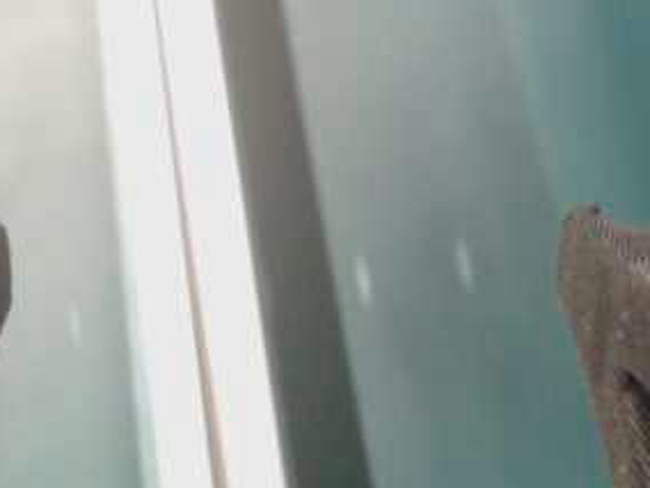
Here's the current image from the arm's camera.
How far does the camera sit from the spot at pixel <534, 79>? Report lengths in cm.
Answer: 48.5 cm
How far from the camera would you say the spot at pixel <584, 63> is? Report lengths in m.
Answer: 0.483 m
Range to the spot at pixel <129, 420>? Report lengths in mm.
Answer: 436 mm
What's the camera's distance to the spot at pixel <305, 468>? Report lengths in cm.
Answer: 42.5 cm
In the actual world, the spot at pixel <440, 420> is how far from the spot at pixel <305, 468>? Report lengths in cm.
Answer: 4.1 cm
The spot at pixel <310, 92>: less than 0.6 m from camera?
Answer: yes
